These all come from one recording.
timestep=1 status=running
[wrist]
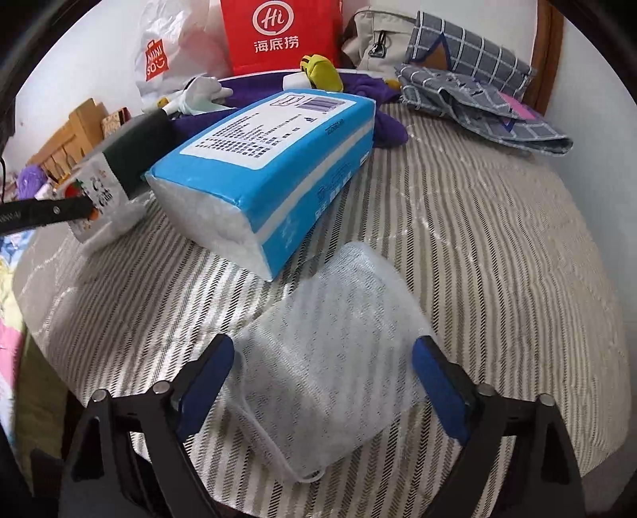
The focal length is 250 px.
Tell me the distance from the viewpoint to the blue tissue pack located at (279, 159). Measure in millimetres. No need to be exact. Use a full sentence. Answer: From the viewpoint of this photo, the blue tissue pack located at (279, 159) is 103 millimeters away.
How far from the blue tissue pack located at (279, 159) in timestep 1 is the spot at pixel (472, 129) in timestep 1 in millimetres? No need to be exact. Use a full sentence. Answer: The distance from the spot at pixel (472, 129) in timestep 1 to the blue tissue pack located at (279, 159) in timestep 1 is 273 millimeters.
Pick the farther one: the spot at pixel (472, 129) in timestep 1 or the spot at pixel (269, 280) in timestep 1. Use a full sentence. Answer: Between the spot at pixel (472, 129) in timestep 1 and the spot at pixel (269, 280) in timestep 1, the more distant from the lens is the spot at pixel (472, 129) in timestep 1.
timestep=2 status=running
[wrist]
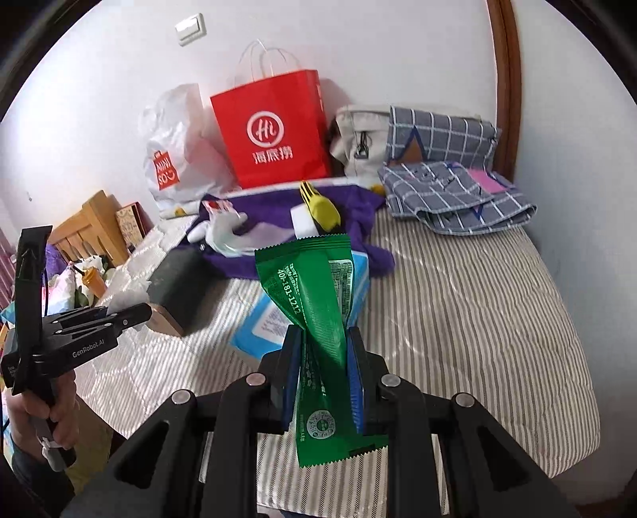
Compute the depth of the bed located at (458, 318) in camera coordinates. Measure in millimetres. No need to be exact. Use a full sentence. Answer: In this image, the depth of the bed located at (458, 318) is roughly 263 millimeters.
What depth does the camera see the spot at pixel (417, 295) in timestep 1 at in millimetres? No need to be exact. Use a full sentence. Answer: The z-distance from the camera to the spot at pixel (417, 295) in timestep 1 is 132 millimeters.
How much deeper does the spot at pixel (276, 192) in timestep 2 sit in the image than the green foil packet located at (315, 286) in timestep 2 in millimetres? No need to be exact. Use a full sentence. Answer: The difference in camera distance, the spot at pixel (276, 192) in timestep 2 minus the green foil packet located at (315, 286) in timestep 2, is 369 millimeters.
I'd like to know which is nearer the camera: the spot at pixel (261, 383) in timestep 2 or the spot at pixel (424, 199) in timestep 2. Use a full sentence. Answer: Between the spot at pixel (424, 199) in timestep 2 and the spot at pixel (261, 383) in timestep 2, the nearer to the camera turns out to be the spot at pixel (261, 383) in timestep 2.
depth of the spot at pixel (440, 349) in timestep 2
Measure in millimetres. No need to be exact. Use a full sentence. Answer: As far as I can tell, the spot at pixel (440, 349) in timestep 2 is 241 millimeters from the camera.
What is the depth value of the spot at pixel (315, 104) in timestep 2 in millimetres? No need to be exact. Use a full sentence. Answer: The photo places the spot at pixel (315, 104) in timestep 2 at a depth of 436 millimeters.
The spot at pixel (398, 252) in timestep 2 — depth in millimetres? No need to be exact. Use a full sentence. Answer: In camera coordinates, the spot at pixel (398, 252) in timestep 2 has a depth of 362 millimeters.
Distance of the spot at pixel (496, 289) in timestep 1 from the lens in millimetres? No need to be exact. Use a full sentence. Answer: The photo places the spot at pixel (496, 289) in timestep 1 at a depth of 131 millimeters.
